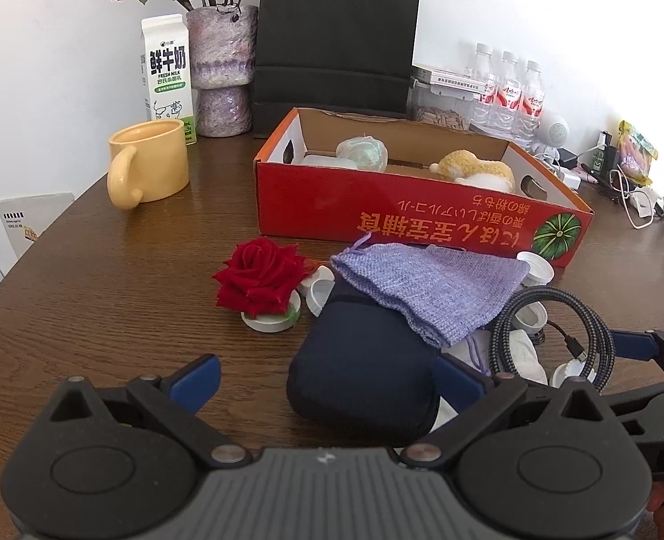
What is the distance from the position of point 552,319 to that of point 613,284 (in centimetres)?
15.3

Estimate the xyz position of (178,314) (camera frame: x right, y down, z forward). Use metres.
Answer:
(-0.108, 0.031, 0.216)

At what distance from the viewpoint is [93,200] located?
13.50 inches

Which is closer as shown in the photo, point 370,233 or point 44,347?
point 44,347

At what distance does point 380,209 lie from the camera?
271 mm

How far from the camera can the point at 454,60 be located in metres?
0.537

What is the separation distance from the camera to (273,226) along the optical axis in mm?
288

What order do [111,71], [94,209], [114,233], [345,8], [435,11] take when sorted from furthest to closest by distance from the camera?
1. [111,71]
2. [435,11]
3. [345,8]
4. [94,209]
5. [114,233]

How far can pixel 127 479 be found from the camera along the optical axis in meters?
0.043

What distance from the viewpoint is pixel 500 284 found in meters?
0.213

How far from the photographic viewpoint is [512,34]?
19.09 inches

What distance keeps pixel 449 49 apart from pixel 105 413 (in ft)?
2.358

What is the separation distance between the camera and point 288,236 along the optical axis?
29.7cm

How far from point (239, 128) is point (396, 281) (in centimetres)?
48.3

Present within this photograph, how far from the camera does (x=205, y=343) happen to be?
19.9 centimetres

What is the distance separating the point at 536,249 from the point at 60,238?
502 mm

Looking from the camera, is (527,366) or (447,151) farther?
(447,151)

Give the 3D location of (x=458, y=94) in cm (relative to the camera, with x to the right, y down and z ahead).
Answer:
(20.8, -28.8, 46.6)

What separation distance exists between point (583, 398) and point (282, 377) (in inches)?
6.10

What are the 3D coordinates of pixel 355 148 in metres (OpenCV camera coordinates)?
(0.027, -0.136, 0.355)

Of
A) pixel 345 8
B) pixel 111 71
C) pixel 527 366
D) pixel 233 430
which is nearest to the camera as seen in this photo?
pixel 233 430

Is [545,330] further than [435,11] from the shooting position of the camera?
No
